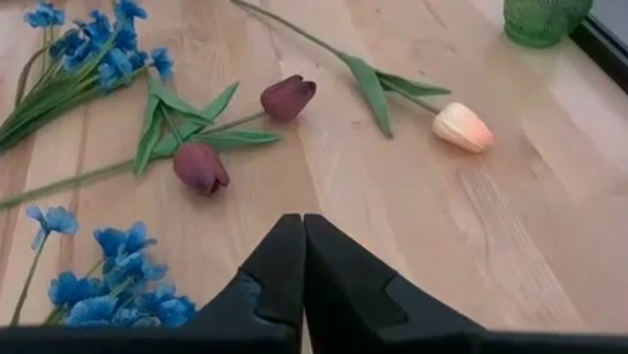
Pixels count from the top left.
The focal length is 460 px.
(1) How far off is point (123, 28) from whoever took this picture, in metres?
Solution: about 0.412 m
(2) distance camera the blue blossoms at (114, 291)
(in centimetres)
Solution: about 26.8 cm
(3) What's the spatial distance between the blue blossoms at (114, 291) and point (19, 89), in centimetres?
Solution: about 24.9 cm
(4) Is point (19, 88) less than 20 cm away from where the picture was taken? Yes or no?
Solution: no
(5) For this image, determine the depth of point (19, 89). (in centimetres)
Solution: about 39.2 cm
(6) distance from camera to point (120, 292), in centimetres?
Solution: about 26.5 cm
